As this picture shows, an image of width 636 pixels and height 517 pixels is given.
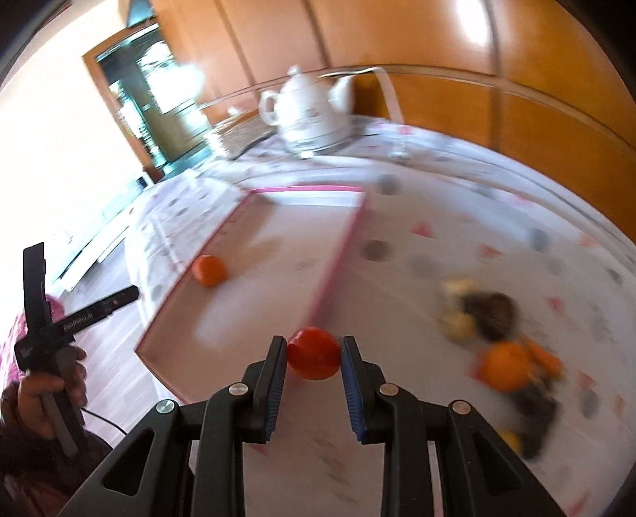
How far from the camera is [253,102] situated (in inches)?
28.72

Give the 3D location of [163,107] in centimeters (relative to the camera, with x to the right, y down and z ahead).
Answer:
(-254.9, -292.1, 285.9)

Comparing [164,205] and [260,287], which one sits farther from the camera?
[164,205]

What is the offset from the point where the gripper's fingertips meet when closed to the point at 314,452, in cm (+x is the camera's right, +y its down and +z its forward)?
(0.1, 9.9, 2.6)

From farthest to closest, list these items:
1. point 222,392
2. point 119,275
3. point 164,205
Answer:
point 119,275
point 164,205
point 222,392

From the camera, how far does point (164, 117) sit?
9.676ft

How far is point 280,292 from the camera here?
25.7 centimetres

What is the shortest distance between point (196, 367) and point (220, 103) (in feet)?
4.021

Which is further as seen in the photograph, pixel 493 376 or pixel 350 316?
pixel 350 316

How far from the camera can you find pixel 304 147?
17.59 inches

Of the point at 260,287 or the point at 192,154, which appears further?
the point at 192,154

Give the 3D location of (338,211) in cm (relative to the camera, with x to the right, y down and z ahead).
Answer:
(3.4, -8.6, 31.0)

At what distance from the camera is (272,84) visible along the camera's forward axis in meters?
0.586

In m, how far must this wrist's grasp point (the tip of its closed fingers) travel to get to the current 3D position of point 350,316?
0.098

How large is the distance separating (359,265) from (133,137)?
9.169 ft

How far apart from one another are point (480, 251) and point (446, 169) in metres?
0.173

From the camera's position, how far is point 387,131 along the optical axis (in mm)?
411

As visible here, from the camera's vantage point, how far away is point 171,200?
22.60 inches

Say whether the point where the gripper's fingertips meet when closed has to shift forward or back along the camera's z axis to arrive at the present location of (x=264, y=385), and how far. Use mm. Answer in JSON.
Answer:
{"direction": "back", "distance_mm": 48}

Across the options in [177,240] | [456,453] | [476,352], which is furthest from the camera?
[177,240]

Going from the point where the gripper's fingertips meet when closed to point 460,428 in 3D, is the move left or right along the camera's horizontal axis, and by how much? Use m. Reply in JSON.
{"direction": "right", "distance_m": 0.044}

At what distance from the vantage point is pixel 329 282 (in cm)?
22.5

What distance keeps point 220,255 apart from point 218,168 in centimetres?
39.1

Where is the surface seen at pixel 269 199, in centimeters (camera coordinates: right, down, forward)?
(-6.6, -12.1, 36.5)

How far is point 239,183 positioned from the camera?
1.521ft

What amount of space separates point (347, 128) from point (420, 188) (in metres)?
0.244

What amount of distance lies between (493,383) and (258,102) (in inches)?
38.46
